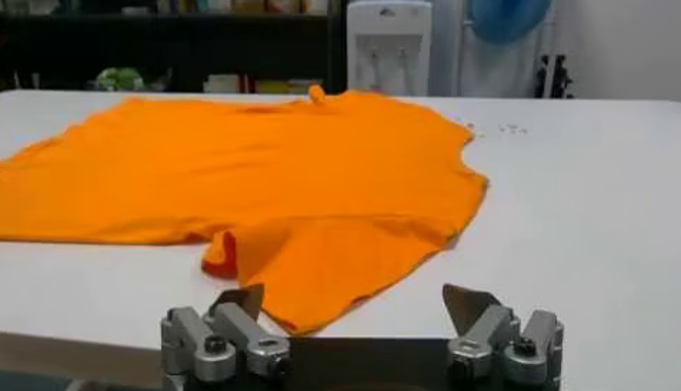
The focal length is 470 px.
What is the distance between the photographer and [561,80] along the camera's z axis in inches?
73.45

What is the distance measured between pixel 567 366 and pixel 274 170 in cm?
33.7

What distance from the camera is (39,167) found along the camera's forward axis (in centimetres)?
52.3

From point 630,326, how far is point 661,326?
19mm

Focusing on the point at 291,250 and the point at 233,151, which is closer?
the point at 291,250

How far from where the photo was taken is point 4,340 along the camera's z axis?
0.289 m

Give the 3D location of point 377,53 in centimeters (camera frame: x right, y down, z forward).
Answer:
(13.5, -51.8, 169.4)

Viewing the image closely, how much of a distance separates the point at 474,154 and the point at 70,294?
425mm

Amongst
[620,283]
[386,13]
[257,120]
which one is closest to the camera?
[620,283]

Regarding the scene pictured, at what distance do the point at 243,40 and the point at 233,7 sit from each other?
0.162 meters

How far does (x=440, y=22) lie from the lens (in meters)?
1.926

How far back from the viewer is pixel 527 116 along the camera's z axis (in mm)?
673

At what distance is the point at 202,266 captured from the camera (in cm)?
34.2

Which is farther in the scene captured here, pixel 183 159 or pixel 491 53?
pixel 491 53

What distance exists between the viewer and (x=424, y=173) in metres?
0.487

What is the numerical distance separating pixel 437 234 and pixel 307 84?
176.0cm

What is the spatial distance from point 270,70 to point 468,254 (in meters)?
1.911

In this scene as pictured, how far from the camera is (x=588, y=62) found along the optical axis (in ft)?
6.329

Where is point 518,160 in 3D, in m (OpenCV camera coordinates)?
(0.199, -0.039, 0.524)

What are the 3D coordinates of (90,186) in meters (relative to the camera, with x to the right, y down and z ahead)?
(-0.257, -0.010, 0.475)

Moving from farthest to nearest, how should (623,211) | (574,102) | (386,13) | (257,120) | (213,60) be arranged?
(213,60) > (386,13) > (574,102) > (257,120) > (623,211)

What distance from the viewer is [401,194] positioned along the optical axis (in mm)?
444

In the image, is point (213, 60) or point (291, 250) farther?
point (213, 60)
